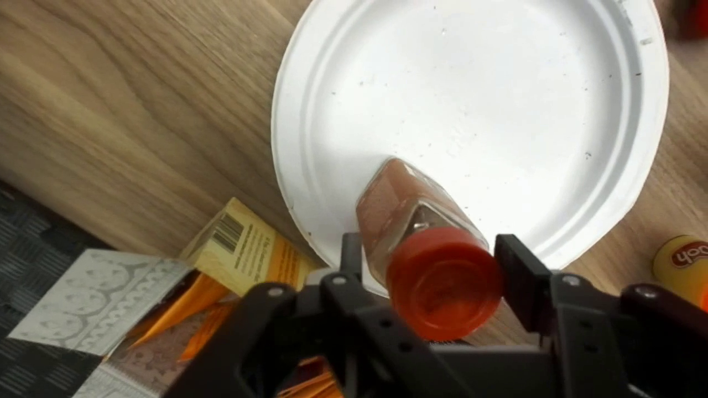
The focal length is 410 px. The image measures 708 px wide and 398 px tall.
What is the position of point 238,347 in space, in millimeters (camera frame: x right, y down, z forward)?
(-27, 33, 93)

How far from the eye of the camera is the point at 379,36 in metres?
0.217

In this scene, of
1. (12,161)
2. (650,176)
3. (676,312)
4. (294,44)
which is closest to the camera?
(676,312)

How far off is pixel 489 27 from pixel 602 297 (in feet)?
0.522

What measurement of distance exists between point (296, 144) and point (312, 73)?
3.8cm

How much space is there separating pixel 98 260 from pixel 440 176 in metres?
0.181

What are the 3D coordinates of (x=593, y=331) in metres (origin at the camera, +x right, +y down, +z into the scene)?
(0.054, 0.030, 0.093)

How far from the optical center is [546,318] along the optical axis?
0.123 metres

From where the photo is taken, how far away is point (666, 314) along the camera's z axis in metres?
0.105

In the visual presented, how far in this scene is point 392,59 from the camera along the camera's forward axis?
22.2 centimetres

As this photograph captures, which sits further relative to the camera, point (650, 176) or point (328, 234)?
point (650, 176)

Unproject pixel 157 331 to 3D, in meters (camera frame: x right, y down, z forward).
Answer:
(-0.095, 0.062, 0.194)

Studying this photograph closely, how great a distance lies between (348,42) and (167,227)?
0.499 ft

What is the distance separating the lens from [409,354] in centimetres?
8.5

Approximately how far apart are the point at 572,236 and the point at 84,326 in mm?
265

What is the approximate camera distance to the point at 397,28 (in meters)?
0.217

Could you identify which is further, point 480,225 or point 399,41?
point 480,225

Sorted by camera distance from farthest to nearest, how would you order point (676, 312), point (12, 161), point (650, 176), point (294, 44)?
point (650, 176) → point (12, 161) → point (294, 44) → point (676, 312)

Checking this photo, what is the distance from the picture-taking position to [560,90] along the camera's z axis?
9.24 inches

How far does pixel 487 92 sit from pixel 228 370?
0.672ft

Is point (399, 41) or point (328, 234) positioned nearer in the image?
point (399, 41)

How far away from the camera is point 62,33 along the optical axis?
0.205 metres

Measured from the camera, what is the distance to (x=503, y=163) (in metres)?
0.249
